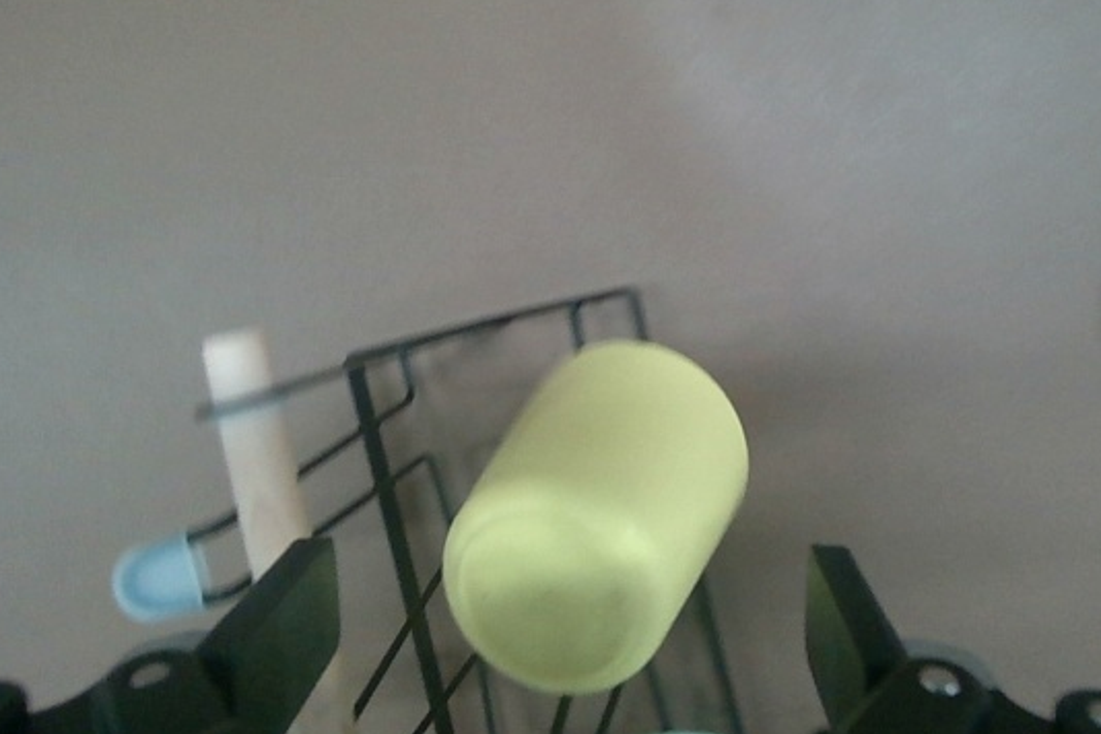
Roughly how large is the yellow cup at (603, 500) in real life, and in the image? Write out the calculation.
True size ≈ 9.2 cm
Edges: (505, 673), (684, 360)
Size in pixels = √((684 - 505)² + (673 - 360)²) = 361 px
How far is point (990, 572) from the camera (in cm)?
31.6
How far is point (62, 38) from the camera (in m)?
0.38
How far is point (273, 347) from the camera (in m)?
0.36
